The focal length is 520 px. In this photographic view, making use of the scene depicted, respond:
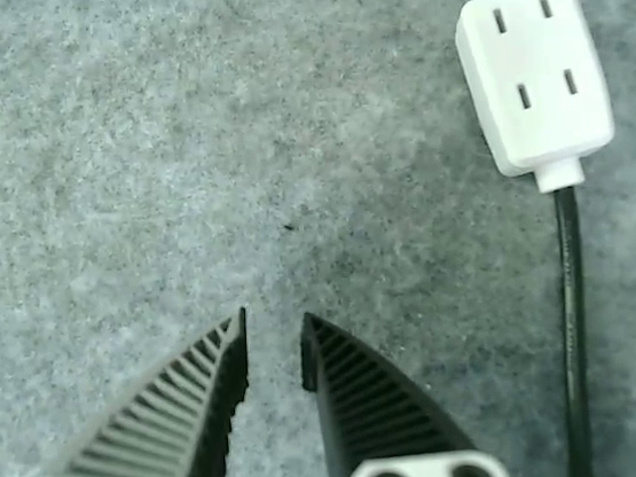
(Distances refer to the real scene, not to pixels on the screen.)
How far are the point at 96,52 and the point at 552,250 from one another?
0.172 meters

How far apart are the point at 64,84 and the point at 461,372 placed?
171 mm

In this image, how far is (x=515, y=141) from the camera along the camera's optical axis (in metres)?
0.140

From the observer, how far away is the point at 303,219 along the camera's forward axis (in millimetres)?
166

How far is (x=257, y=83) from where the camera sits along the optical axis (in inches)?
7.00

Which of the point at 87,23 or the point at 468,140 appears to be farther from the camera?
the point at 87,23

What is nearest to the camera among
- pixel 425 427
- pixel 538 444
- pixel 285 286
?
pixel 425 427

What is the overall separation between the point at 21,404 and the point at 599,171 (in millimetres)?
197

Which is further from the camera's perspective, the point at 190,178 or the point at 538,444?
the point at 190,178

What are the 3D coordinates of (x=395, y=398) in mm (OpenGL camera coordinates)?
(15, -30, -98)

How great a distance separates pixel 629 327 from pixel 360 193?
0.275 ft

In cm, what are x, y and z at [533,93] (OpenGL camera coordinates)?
(5.7, 3.8, -13.9)

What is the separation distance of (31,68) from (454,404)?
0.192 m

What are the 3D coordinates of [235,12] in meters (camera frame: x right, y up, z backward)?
(-0.029, 0.081, -0.184)

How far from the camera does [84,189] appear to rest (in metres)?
0.182

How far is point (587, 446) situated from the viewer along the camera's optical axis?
13.8cm

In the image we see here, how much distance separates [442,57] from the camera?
0.549 ft

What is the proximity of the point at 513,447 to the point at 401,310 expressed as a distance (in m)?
0.047

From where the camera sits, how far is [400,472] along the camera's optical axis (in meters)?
0.077

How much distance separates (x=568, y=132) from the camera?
13.7cm

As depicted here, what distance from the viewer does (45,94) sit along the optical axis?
0.193m

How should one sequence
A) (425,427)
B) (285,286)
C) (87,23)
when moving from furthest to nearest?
1. (87,23)
2. (285,286)
3. (425,427)

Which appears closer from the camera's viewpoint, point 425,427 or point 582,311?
point 425,427
